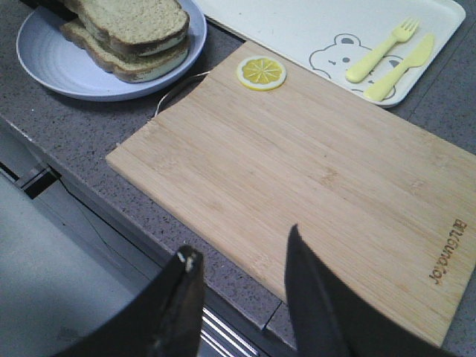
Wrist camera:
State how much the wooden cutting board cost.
I can't tell the cutting board's price from the photo.

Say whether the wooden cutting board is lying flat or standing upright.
lying flat

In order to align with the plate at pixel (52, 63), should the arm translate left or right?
left

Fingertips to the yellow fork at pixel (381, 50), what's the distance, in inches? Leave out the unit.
17.3

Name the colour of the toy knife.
pale yellow

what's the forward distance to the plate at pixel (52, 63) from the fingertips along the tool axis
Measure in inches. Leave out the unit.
14.5

